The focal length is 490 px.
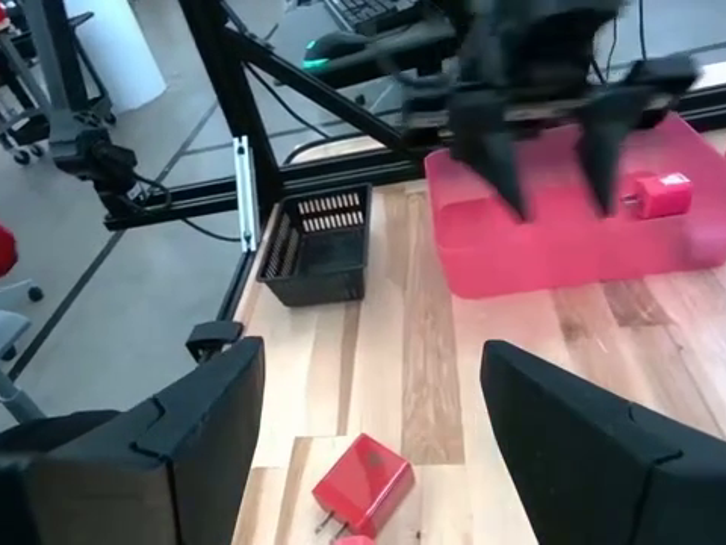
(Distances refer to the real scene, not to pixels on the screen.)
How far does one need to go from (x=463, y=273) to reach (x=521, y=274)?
0.170 ft

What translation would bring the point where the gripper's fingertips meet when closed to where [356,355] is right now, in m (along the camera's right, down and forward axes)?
(-0.010, 0.056, 0.339)

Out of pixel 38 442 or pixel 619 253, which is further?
pixel 38 442

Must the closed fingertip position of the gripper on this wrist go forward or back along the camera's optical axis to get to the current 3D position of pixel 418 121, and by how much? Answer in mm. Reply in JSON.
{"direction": "forward", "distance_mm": 230}

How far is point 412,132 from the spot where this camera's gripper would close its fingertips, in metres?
0.271

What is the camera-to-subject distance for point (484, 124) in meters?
0.311

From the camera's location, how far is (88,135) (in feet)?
2.029

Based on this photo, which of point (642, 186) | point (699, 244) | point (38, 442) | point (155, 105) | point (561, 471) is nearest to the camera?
point (561, 471)

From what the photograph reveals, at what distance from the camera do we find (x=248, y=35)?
0.561 metres

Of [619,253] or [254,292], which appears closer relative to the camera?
[619,253]

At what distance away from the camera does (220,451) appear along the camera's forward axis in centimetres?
7.4

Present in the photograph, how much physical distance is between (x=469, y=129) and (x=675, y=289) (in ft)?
0.818

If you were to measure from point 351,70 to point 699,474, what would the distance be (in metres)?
1.001

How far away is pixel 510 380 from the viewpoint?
3.65 inches

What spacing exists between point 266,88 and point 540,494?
0.654 meters

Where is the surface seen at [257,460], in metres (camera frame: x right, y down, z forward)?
(-0.084, 0.150, 0.384)

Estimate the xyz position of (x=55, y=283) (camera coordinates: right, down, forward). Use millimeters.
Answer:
(-1524, 56, 2303)

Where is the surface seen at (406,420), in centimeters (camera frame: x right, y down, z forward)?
(3.3, 11.5, 38.5)

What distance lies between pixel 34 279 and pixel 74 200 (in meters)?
0.855

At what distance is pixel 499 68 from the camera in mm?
317

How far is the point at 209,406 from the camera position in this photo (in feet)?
0.229

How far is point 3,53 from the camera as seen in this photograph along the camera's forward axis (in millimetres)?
3082

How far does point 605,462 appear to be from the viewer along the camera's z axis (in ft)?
0.222

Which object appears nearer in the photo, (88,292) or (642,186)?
(642,186)

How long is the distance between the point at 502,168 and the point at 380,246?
26.7 cm

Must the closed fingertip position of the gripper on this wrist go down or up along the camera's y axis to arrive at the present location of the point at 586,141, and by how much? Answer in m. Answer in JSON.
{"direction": "up", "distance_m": 0.105}

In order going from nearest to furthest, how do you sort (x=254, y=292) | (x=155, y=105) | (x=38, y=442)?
(x=254, y=292)
(x=38, y=442)
(x=155, y=105)
